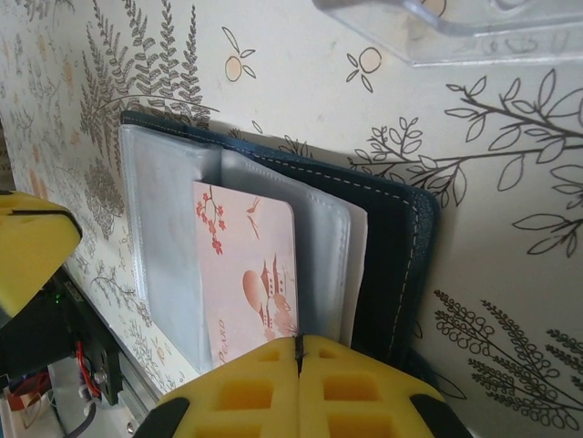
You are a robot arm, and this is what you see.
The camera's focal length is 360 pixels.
Quick one: point (217, 126) nearer the lens than the pink card near (246, 269)?
Answer:
Nope
Quick one: point (547, 178) nearer the lens than point (14, 362)?
Answer:
Yep
Quick one: point (76, 51) nearer the lens than point (435, 65)?
Answer:
Nope
Quick one: point (51, 68) nearer the lens than point (89, 30)?
Answer:
Nope
